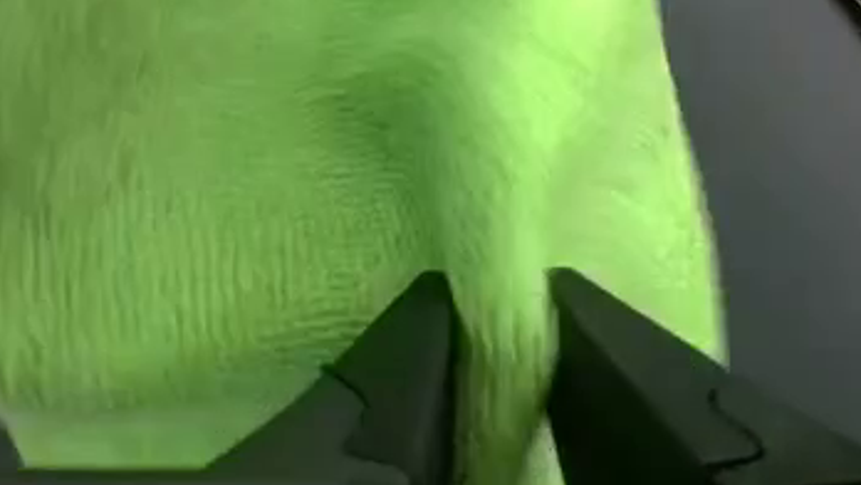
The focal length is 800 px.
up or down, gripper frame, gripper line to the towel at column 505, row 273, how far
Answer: 0.5 inches up
